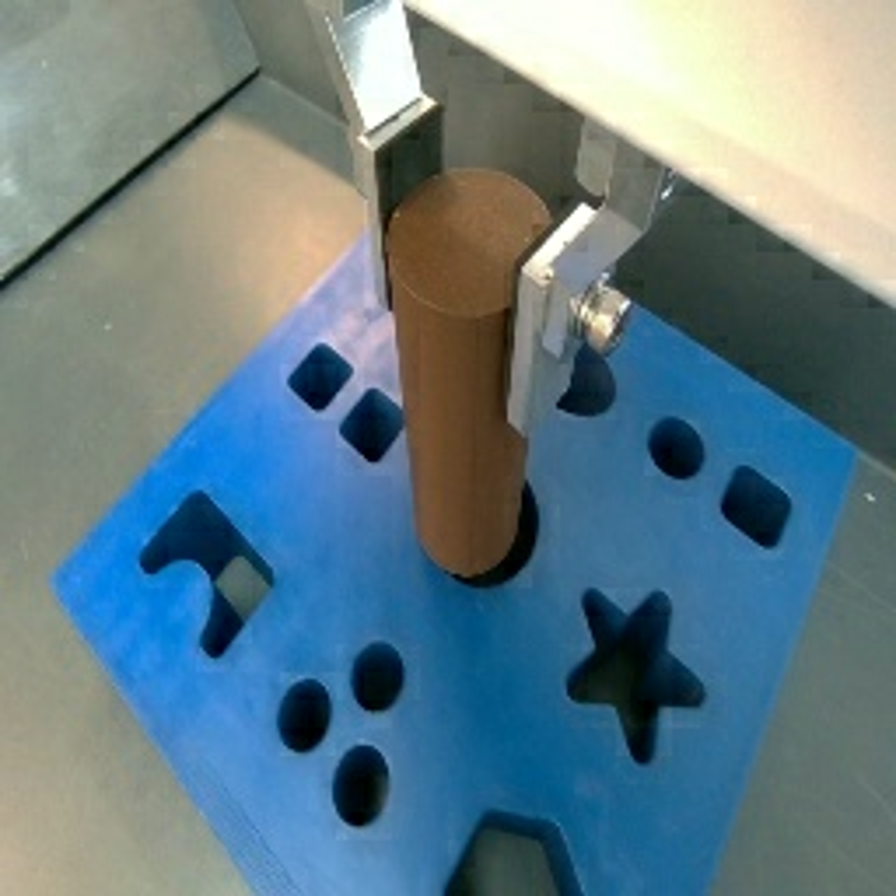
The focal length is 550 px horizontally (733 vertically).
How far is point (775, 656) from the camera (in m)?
0.184
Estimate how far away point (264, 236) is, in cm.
35.3
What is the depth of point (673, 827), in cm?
16.5
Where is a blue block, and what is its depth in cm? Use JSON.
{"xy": [355, 726], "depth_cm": 18.1}
